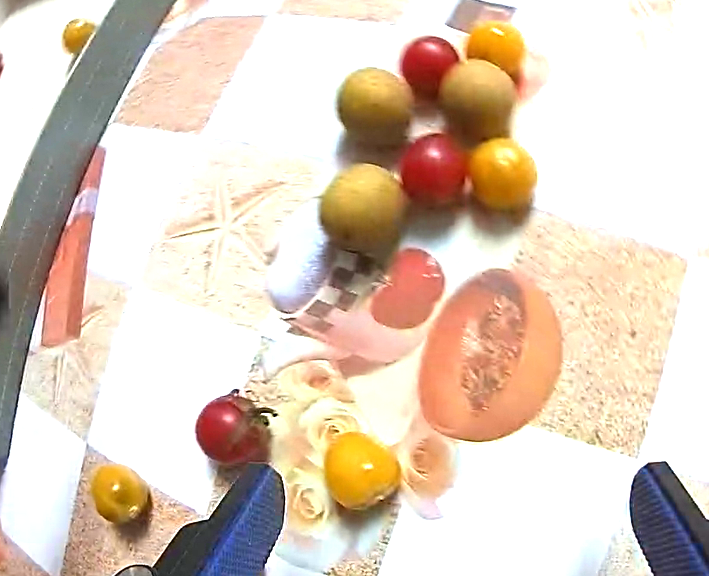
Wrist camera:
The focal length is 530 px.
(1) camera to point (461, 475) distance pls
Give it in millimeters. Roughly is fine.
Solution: Depth: 147 millimeters.
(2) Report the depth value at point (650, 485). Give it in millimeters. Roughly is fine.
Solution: Around 90 millimeters.
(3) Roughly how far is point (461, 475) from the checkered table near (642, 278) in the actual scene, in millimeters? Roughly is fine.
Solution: The distance is about 82 millimeters.
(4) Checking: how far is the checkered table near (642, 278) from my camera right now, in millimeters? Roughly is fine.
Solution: Roughly 145 millimeters.
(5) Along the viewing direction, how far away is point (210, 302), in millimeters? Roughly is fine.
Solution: Roughly 187 millimeters from the viewpoint.
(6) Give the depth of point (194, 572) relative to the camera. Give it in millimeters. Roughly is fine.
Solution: Somewhere near 78 millimeters.
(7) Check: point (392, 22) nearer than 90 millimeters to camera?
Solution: No.
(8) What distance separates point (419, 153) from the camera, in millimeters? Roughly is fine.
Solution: Point (419, 153) sits about 157 millimeters away.
